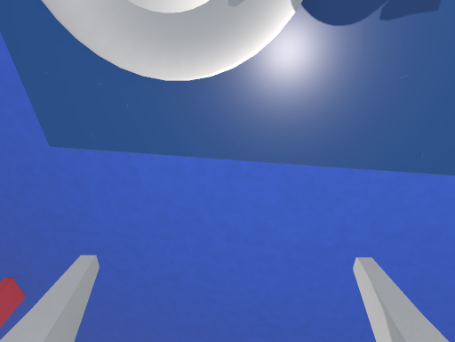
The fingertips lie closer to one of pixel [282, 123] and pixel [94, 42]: pixel [282, 123].
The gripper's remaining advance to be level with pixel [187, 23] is 22 centimeters.
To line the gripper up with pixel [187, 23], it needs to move 4 centimeters left.
